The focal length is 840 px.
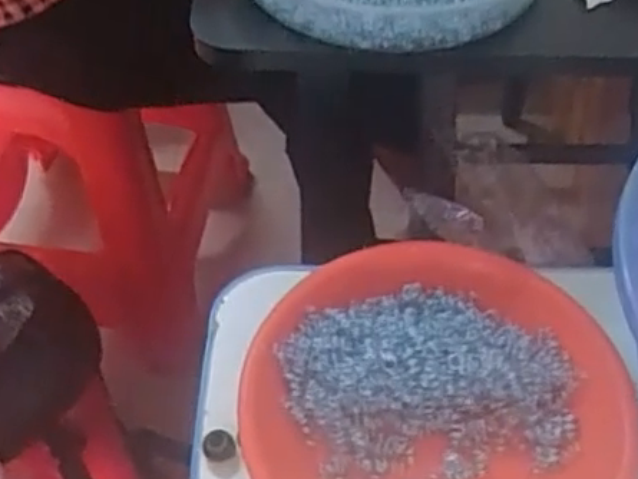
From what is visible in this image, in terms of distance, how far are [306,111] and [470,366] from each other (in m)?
0.503

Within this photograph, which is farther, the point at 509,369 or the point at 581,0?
the point at 581,0

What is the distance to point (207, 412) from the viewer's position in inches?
17.61

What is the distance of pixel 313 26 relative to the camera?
48.8 centimetres

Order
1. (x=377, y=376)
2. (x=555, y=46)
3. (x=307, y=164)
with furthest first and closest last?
(x=307, y=164)
(x=555, y=46)
(x=377, y=376)

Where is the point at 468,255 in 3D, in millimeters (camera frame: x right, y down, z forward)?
(87, 9, 484)

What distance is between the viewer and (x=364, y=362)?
1.413ft

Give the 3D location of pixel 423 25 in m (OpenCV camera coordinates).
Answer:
(0.060, -0.122, 0.469)

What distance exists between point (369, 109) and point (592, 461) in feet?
1.693

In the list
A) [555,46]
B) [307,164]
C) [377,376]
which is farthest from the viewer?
[307,164]

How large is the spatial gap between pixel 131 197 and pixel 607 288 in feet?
2.493

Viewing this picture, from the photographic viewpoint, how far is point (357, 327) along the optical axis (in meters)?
0.443

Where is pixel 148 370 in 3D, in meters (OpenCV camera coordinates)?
(-0.246, 0.189, 1.236)

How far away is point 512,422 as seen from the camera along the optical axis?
0.433 meters

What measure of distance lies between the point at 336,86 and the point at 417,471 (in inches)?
18.94

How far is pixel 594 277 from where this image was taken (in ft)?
1.663

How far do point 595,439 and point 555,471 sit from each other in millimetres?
27

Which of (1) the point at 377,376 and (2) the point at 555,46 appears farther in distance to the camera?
(2) the point at 555,46

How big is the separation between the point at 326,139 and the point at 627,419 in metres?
0.574

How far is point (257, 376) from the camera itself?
44.3 cm

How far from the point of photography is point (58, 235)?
1.059 meters

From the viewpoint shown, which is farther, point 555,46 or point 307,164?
point 307,164

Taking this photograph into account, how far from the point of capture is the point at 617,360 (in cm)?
44.2
